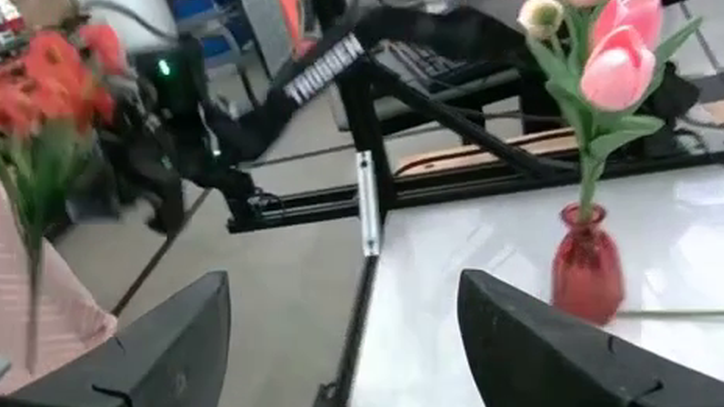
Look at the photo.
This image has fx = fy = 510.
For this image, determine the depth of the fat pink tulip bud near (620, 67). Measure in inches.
Around 11.3 inches.
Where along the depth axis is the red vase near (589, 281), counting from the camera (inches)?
Depth: 17.6 inches.
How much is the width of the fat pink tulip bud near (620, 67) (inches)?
roughly 1.4 inches
